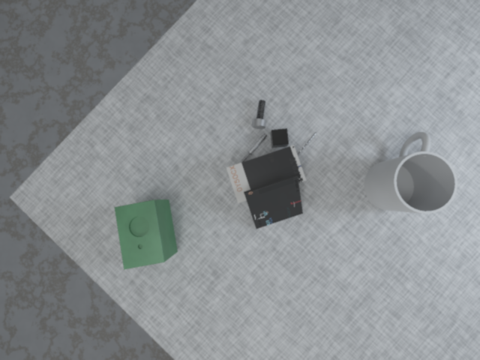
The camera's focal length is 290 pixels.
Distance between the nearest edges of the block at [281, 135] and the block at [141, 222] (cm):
18.8
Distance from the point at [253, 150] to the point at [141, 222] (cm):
20.1
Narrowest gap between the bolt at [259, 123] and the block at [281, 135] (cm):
1.0
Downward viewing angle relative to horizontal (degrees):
86
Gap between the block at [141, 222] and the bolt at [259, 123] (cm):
17.9
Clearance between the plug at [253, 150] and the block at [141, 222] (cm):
13.4
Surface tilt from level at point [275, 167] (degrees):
0
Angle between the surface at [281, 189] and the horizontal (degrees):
47
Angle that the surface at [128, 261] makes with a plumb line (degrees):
90
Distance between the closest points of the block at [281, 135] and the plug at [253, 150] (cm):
0.6
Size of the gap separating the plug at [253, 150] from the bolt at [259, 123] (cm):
0.7
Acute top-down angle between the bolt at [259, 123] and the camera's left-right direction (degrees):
81
